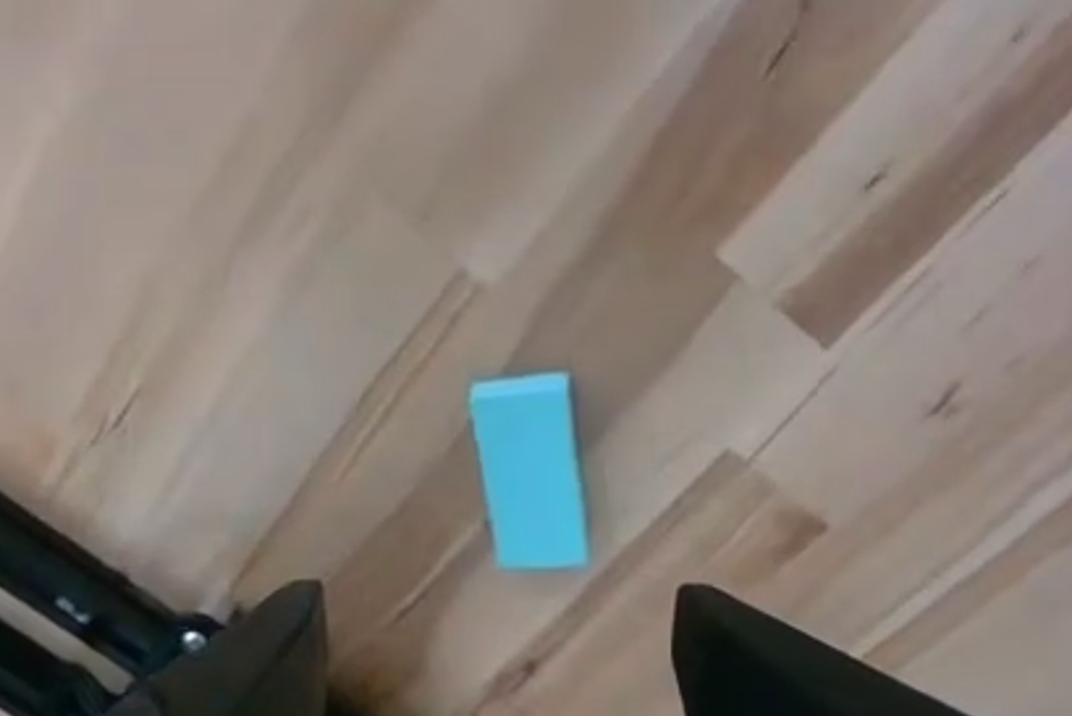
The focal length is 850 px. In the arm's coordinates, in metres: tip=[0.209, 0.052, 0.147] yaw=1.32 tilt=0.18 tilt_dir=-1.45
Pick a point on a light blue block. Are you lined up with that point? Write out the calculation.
Light blue block: at (520, 405)
Going straight down, the gripper lands at: (569, 330)
Error right in the picture ~ -0.013 m
Error up in the picture ~ -0.021 m
Picture right, in the arm's axes = (cos(yaw), sin(yaw)) = (cos(1.32), sin(1.32)) = (0.248, 0.969)
Picture up, in the arm's axes = (-sin(yaw), cos(yaw)) = (-0.969, 0.248)
Move = error right * picture right + error up * picture up = -0.013 * (0.248, 0.969) + (-0.021) * (-0.969, 0.248) = (0.017, -0.018) m
New position = tip + move = (0.209, 0.052) + (0.017, -0.018) = (0.226, 0.034) m
Length of the move = sqrt(0.017**2 + (-0.018)**2) = 0.025 m
Lined up (within 0.02 m)? 0.025 >= 0.02, so no
